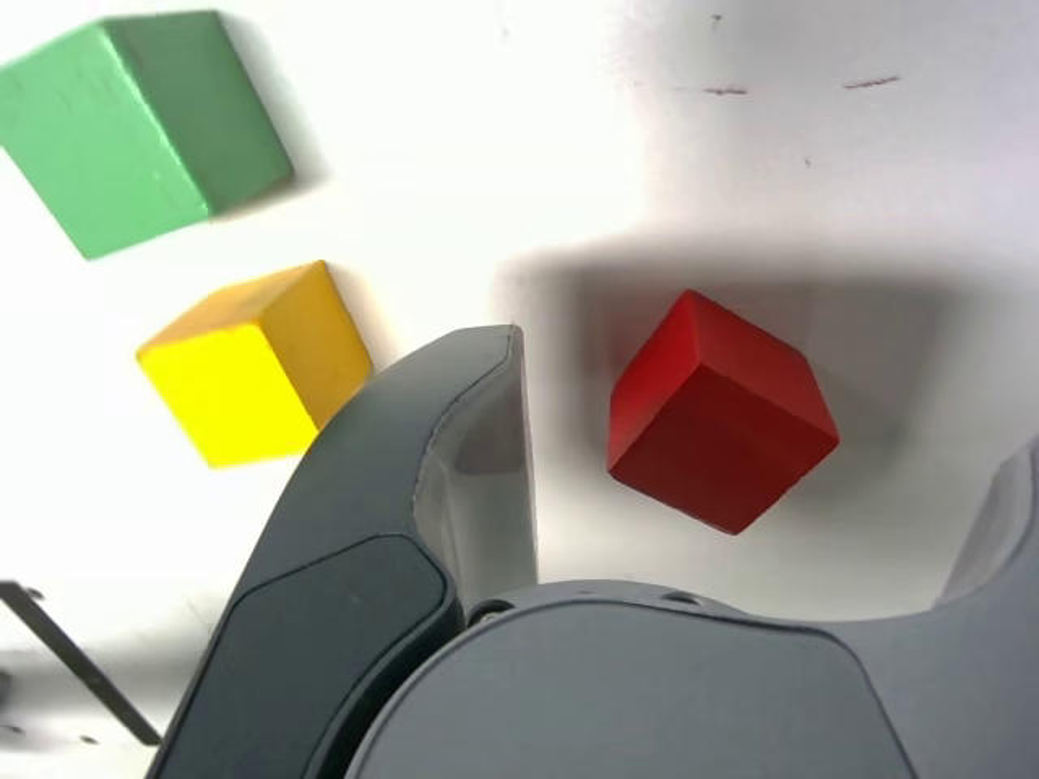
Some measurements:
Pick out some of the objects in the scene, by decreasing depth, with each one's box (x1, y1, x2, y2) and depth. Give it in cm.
- yellow cube: [138, 261, 372, 467]; 16.0 cm
- red cube: [607, 291, 839, 534]; 14.8 cm
- green block: [0, 11, 292, 258]; 13.0 cm

